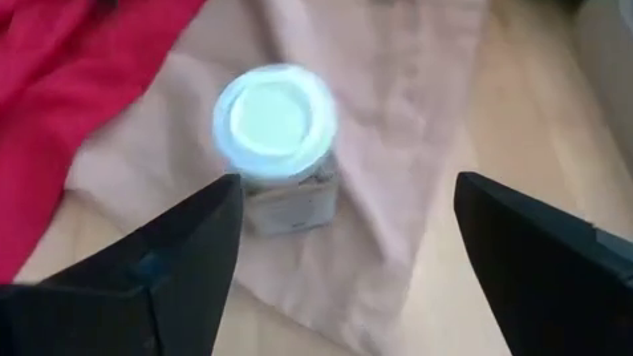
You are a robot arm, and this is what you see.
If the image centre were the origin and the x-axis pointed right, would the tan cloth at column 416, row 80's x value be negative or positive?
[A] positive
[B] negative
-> A
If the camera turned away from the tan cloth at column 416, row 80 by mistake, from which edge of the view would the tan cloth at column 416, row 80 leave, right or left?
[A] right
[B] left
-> A
